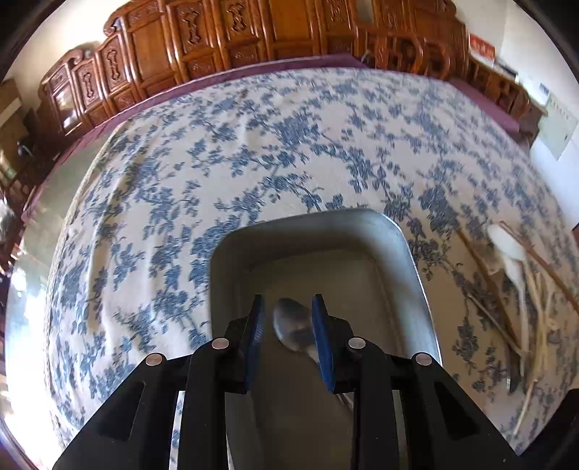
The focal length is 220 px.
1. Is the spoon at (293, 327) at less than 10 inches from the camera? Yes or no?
Yes
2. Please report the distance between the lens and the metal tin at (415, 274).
Around 4.5 inches
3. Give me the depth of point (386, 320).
Around 6.0 inches
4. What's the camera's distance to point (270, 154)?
Around 9.8 inches
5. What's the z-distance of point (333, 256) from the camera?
Around 7.0 inches
